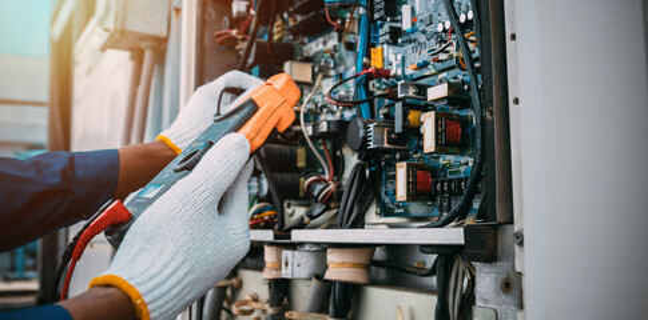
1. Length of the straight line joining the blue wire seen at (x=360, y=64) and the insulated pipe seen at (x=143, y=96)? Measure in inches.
That's roughly 23.1 in.
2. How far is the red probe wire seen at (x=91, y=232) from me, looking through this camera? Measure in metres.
It's roughly 0.768 m from the lens.
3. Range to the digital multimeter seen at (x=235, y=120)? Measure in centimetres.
It's roughly 90.7 cm from the lens.
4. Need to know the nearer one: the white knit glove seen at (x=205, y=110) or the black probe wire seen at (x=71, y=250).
That's the black probe wire.
